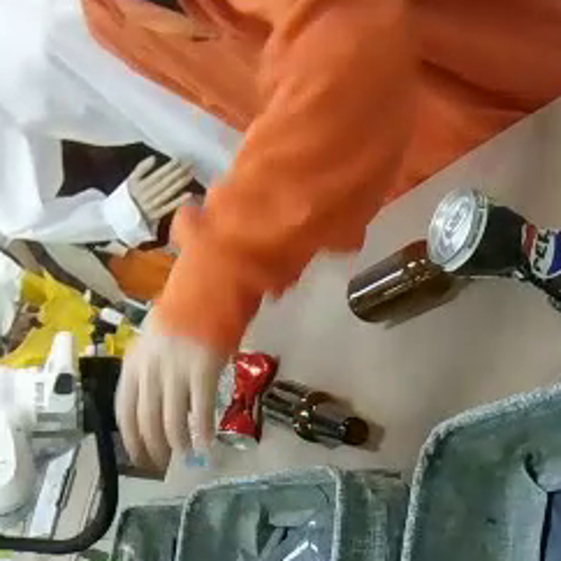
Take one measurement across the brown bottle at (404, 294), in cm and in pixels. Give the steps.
Physical size ≈ 6.1 cm
Edge pixels: (385, 260), (416, 314)
Size in pixels = √((416 - 385)² + (314 - 260)²) = 62 px
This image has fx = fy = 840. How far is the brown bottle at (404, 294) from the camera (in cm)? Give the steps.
Depth = focal length · physical size / size in pixels = 840 · 6.1 / 62 = 82.6 cm
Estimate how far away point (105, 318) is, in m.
2.854
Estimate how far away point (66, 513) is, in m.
2.512
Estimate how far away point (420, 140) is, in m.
0.875
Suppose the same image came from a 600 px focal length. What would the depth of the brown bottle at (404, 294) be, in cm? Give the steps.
Depth = focal length · physical size / size in pixels = 600 · 6.1 / 62 = 59.0 cm
